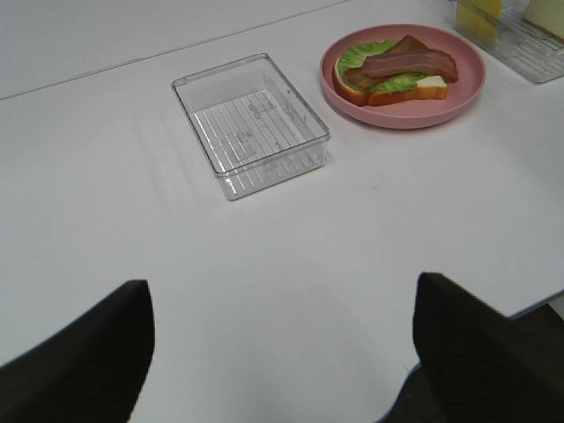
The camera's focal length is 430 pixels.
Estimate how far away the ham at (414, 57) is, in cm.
55.2
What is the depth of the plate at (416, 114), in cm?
53.4
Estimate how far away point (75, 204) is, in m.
0.491
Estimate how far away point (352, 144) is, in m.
0.523
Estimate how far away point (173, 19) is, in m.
0.764
